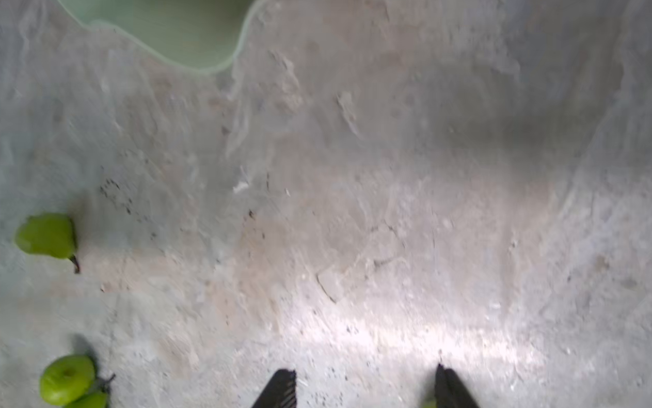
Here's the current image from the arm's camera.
Kindly provide the distance between pixel column 424, row 327 and pixel column 116, row 353. Answer in centimetres. A rough figure will do. Number only.

24

Give me the range from the camera to pixel column 373, row 201. Answer in centimetres. A rough figure will do. Number only.

18

What's the camera depth reading for pixel column 433, row 246 in centimetres? A rough figure will do. Number only.

17

I want to know how far pixel column 531, row 23 is from the camera. Answer in centimetres. A rough figure will do. Number only.

14

